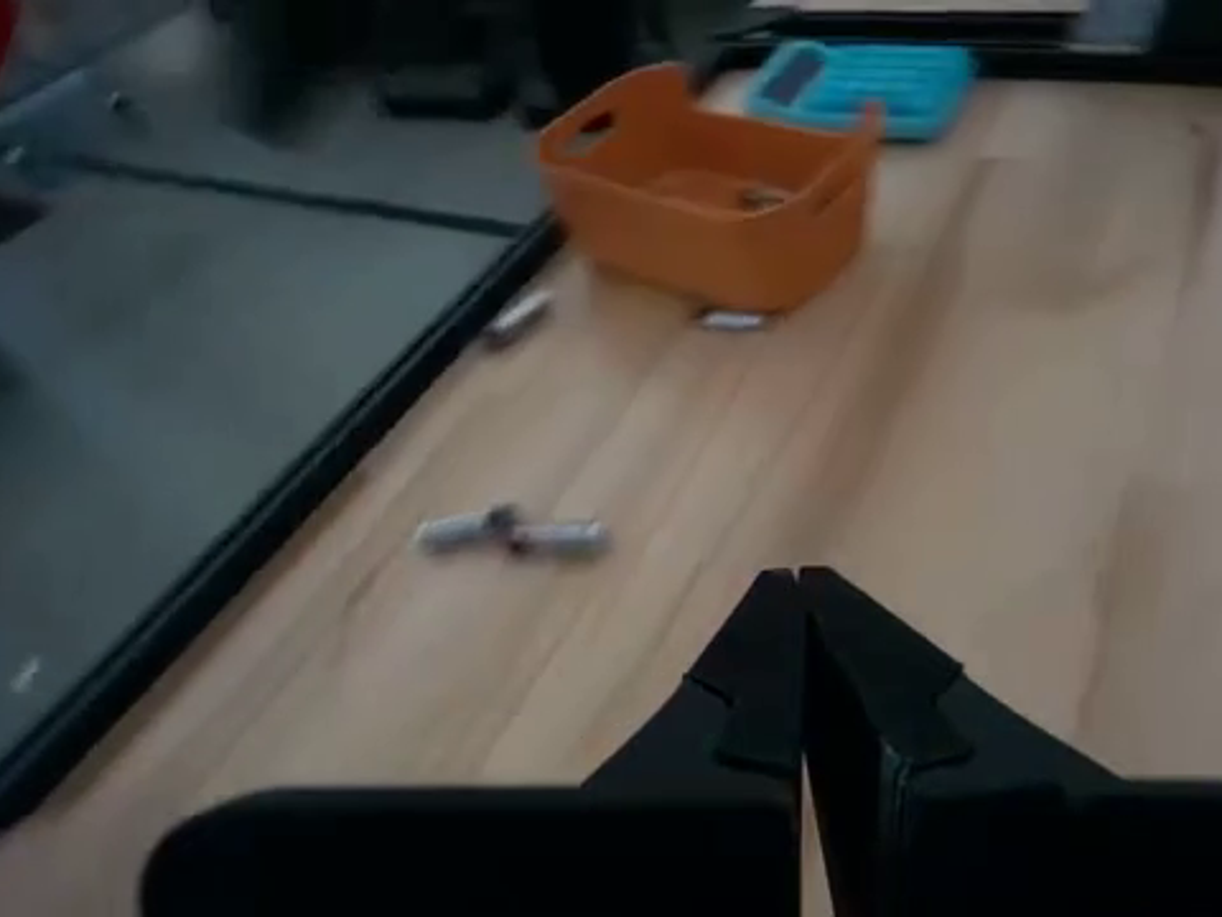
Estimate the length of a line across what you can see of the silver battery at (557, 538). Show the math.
Physical size ~ 5.2 cm
Edges: (507, 538), (609, 538)
Size in the image = 609 - 507 = 102 px
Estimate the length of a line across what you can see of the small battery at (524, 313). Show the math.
Physical size ~ 5.1 cm
Edges: (488, 341), (551, 294)
Size in the image = sqrt((551 - 488)**2 + (341 - 294)**2) = 79 px
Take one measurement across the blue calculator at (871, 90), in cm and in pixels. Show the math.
Physical size ~ 15.6 cm
Edges: (752, 86), (964, 94)
Size in the image = sqrt((964 - 752)**2 + (94 - 86)**2) = 212 px
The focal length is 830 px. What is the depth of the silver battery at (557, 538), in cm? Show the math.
Distance from the camera = focal length * physical size / size in the image = 830 * 5.2 / 102 = 42.3 cm
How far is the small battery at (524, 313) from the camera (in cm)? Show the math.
Distance from the camera = focal length * physical size / size in the image = 830 * 5.1 / 79 = 53.6 cm
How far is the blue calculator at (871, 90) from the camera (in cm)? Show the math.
Distance from the camera = focal length * physical size / size in the image = 830 * 15.6 / 212 = 61.1 cm
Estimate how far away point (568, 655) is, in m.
0.360
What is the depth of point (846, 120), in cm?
58.4
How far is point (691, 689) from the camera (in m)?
0.072
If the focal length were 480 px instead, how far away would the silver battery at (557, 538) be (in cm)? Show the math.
Distance from the camera = focal length * physical size / size in the image = 480 * 5.2 / 102 = 24.5 cm
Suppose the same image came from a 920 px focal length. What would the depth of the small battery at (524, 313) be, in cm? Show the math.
Distance from the camera = focal length * physical size / size in the image = 920 * 5.1 / 79 = 59.4 cm
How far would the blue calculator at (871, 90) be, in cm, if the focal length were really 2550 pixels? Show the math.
Distance from the camera = focal length * physical size / size in the image = 2550 * 15.6 / 212 = 187.6 cm
